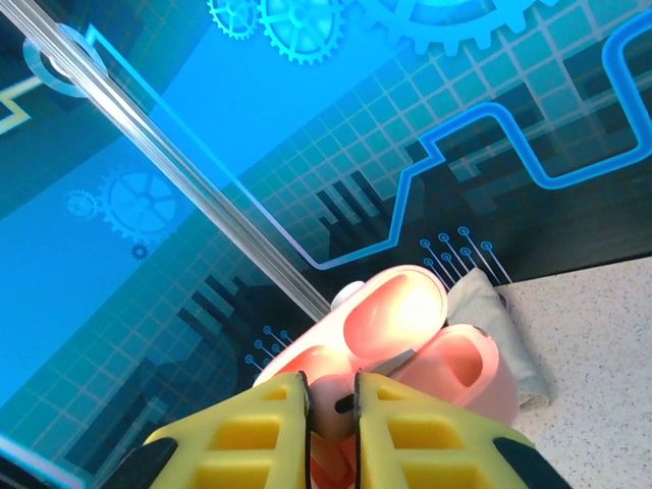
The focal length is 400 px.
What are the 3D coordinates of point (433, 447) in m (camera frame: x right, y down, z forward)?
(0.019, 0.036, 0.071)

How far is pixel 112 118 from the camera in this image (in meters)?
0.742

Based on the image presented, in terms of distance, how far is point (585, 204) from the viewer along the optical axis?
0.520 m

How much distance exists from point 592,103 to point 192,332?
0.705 metres

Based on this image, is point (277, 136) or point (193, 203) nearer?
point (277, 136)

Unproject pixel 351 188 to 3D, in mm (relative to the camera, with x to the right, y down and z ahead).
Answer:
(41, -101, 674)

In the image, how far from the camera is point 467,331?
101 mm

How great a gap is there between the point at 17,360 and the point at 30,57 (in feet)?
1.661

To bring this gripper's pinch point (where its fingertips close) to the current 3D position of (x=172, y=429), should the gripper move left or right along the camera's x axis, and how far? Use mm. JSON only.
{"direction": "left", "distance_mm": 27}

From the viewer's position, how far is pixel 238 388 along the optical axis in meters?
0.775

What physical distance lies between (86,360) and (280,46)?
0.560 metres

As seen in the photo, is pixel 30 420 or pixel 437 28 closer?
pixel 437 28

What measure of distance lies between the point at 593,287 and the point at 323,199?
17.20 inches

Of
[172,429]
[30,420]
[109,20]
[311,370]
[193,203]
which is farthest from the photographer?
[193,203]

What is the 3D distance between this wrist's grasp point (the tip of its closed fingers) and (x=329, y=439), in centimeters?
1.1

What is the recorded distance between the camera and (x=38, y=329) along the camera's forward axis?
593 millimetres

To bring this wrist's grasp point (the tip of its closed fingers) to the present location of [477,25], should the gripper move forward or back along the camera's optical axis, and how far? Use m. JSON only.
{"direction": "forward", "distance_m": 0.345}

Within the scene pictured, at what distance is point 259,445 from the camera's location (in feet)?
0.236

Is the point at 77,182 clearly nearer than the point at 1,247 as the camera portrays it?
No

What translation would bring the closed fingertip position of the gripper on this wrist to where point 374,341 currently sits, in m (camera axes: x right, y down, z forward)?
(0.011, -0.010, 0.011)

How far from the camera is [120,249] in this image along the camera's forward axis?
2.296 feet

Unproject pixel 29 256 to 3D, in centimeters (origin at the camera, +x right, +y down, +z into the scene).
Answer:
(-46.1, 1.2, 60.9)

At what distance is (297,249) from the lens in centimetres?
84.9

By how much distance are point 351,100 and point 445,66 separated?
0.452 feet

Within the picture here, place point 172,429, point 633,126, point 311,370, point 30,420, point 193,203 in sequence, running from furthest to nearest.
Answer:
point 193,203, point 30,420, point 633,126, point 311,370, point 172,429

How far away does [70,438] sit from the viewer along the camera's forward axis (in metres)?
0.584

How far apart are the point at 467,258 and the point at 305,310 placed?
40.5 centimetres
